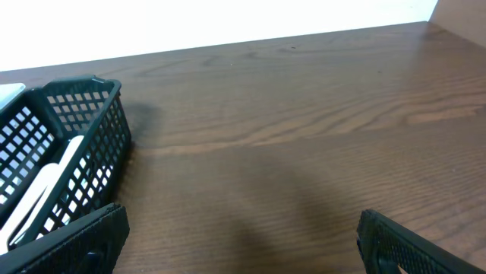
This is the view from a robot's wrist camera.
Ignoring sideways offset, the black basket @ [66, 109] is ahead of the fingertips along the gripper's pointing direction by 24.9 centimeters.
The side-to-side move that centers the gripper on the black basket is 24.3 centimeters to the left.
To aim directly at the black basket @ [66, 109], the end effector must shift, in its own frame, down.
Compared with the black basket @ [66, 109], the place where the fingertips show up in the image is lower.
